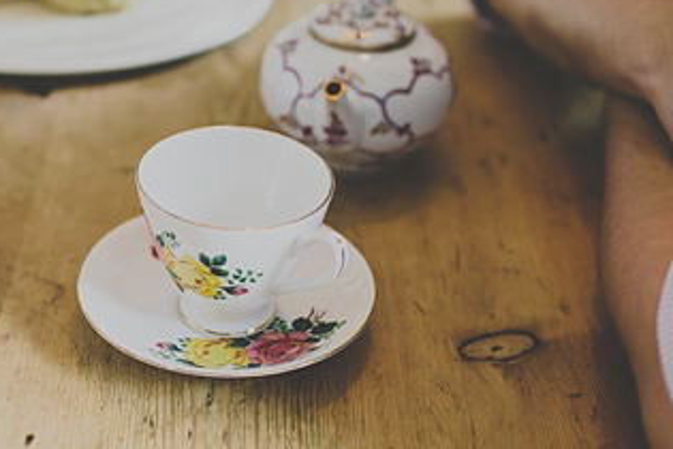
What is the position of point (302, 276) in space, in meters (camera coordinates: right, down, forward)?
(-0.02, 0.04, 0.63)

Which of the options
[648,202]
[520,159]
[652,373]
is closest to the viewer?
[652,373]

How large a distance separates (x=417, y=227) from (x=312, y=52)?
16 cm

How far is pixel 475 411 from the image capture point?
1.83 ft

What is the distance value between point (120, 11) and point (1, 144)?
242 millimetres

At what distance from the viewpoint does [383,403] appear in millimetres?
555

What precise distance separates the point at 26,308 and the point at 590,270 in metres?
0.39

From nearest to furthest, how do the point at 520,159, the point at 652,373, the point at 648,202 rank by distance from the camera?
the point at 652,373, the point at 648,202, the point at 520,159

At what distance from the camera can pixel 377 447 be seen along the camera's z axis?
20.6 inches

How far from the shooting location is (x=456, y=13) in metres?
1.05

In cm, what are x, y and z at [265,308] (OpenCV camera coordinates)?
(-4, 5, 59)

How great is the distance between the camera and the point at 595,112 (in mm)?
895

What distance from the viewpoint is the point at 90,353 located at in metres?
0.56

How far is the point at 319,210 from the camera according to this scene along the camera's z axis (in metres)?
0.55

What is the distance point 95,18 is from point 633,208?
0.55 m

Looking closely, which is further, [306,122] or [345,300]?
[306,122]

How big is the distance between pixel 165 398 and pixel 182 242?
92mm

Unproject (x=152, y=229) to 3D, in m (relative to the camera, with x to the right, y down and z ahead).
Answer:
(-0.11, 0.00, 0.55)

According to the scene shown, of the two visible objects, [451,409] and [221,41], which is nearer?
[451,409]

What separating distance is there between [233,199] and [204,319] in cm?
9

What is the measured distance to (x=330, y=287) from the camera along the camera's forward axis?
0.62 m

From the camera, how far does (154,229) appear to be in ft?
1.80

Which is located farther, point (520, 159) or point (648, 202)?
point (520, 159)
